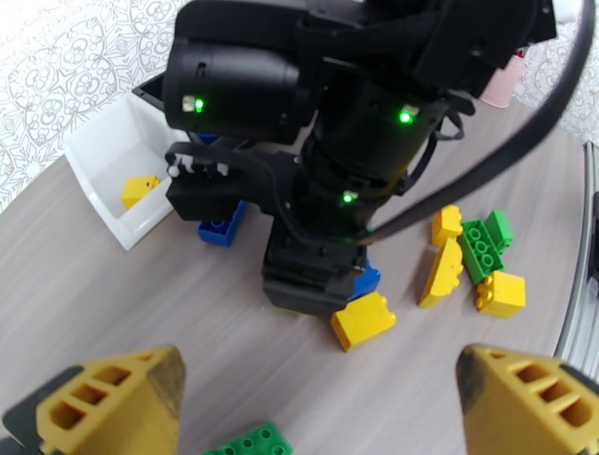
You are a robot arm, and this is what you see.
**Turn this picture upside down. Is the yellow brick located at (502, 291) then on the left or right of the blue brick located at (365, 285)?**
left

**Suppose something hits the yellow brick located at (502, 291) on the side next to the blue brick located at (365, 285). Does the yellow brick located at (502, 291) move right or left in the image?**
right

